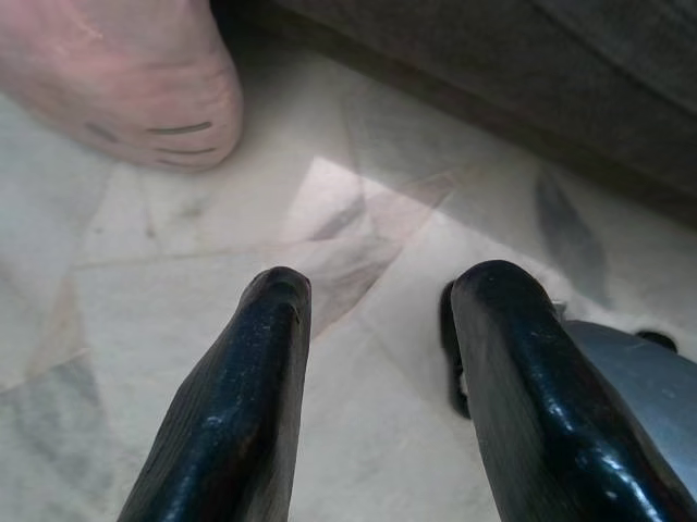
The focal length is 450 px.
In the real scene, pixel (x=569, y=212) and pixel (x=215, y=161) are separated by 48 cm, point to point.
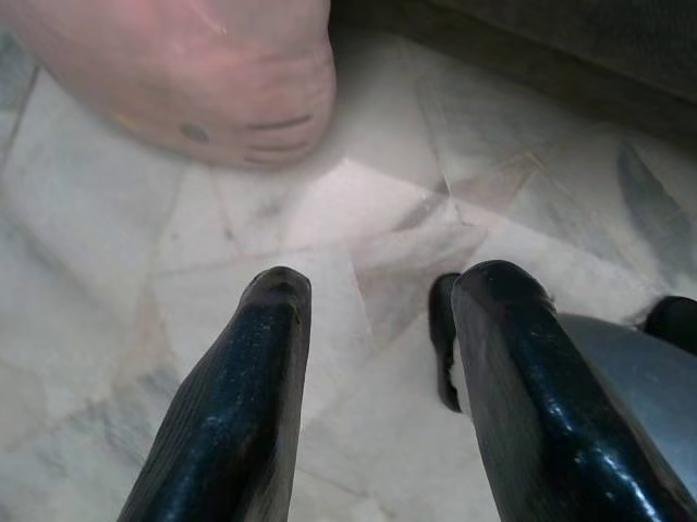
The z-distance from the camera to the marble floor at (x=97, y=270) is 64 cm.
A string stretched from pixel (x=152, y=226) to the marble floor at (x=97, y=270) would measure 11 cm.
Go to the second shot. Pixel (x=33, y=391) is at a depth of 66 cm.
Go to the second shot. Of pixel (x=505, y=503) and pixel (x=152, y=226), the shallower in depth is pixel (x=505, y=503).
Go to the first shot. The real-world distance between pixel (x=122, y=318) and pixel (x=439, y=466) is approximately 48 cm.
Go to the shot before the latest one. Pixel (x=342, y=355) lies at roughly 60 cm from the camera.
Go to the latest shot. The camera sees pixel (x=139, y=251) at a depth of 64 cm.
